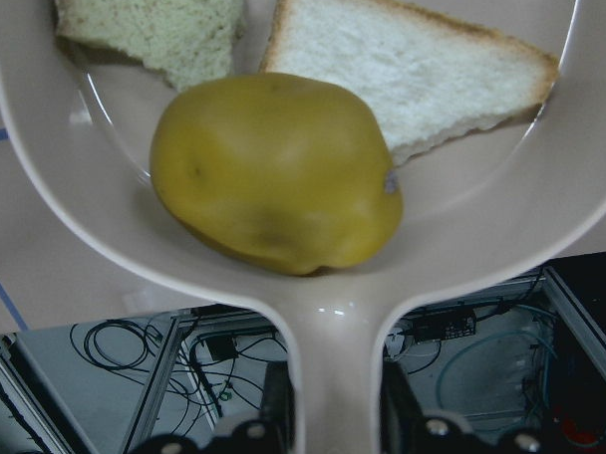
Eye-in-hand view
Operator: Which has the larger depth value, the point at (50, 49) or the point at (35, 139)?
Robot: Of the point at (50, 49) and the point at (35, 139), the one sitting further away is the point at (50, 49).
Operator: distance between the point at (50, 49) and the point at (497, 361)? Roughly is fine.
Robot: A straight line from the point at (50, 49) to the point at (497, 361) would be 1572 millimeters long.
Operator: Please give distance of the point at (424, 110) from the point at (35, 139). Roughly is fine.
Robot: The point at (35, 139) lies at a distance from the point at (424, 110) of about 138 millimeters.
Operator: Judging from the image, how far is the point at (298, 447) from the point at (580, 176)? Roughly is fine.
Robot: The straight-line distance between the point at (298, 447) and the point at (580, 176) is 121 millimeters.
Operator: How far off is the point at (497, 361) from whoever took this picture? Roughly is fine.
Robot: Looking through the camera, the point at (497, 361) is about 1478 millimeters away.
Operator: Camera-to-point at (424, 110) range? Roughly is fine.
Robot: The picture puts the point at (424, 110) at a depth of 183 millimeters.
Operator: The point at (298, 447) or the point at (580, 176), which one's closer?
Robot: Depth-wise, of the point at (580, 176) and the point at (298, 447), the nearer is the point at (298, 447).
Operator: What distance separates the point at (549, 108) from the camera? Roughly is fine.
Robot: The z-distance from the camera to the point at (549, 108) is 179 millimeters.
